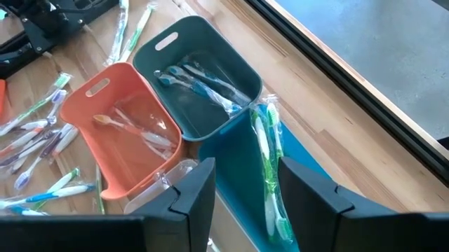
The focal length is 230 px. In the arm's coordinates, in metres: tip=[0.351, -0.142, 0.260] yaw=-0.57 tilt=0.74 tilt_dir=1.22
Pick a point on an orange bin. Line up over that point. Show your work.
Orange bin: pixel (133, 130)
Going straight down, the gripper lands at: (268, 195)
Gap right in the image ~ -0.226 m
Gap up in the image ~ 0.112 m
Image right, in the arm's axes = (cos(yaw), sin(yaw)) = (cos(-0.57), sin(-0.57)) = (0.842, -0.540)
Image up, in the arm's axes = (-sin(yaw), cos(yaw)) = (0.540, 0.842)
Move = gap right * image right + gap up * image up = -0.226 * (0.842, -0.540) + 0.112 * (0.540, 0.842) = (-0.130, 0.216) m
New position = tip + move = (0.351, -0.142) + (-0.130, 0.216) = (0.221, 0.074) m
Distance to move = sqrt((-0.130)**2 + 0.216**2) = 0.252 m
Lined up before moving (within 0.02 m)? 0.252 >= 0.02, so no
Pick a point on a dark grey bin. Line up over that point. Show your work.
Dark grey bin: pixel (199, 83)
Going straight down, the gripper lands at: (268, 195)
Gap right in the image ~ -0.108 m
Gap up in the image ~ 0.189 m
Image right, in the arm's axes = (cos(yaw), sin(yaw)) = (cos(-0.57), sin(-0.57)) = (0.842, -0.540)
Image up, in the arm's axes = (-sin(yaw), cos(yaw)) = (0.540, 0.842)
Move = gap right * image right + gap up * image up = -0.108 * (0.842, -0.540) + 0.189 * (0.540, 0.842) = (0.011, 0.217) m
New position = tip + move = (0.351, -0.142) + (0.011, 0.217) = (0.362, 0.075) m
Distance to move = sqrt(0.011**2 + 0.217**2) = 0.217 m
Lined up before moving (within 0.02 m)? 0.217 >= 0.02, so no
